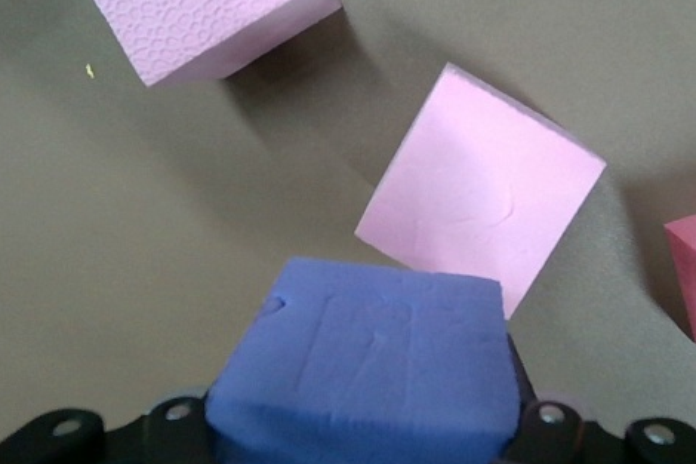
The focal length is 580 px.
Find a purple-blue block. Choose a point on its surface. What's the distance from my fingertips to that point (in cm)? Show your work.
Where the fingertips would meet: pixel (381, 377), depth ≈ 16.4 cm
Purple-blue block: pixel (365, 392), depth ≈ 11.1 cm
Ahead = object depth - fingertip depth = 11.1 - 16.4 = -5.3 cm
Right of the fingertips ≈ 0.0 cm
Down from the fingertips ≈ -1.7 cm
Distance = √(ahead² + right² + down²) = √((-5.3)² + 0.0² + (-1.7)²) = 5.6 cm
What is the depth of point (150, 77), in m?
0.180
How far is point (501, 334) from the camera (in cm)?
13.5
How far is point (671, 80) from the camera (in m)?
0.233
